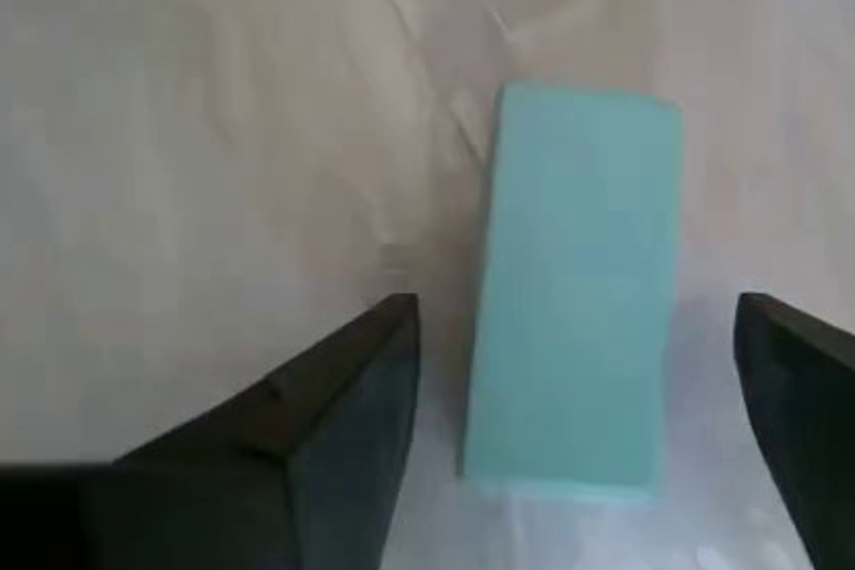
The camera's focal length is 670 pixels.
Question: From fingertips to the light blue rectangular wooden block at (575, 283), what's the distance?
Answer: 12 millimetres.

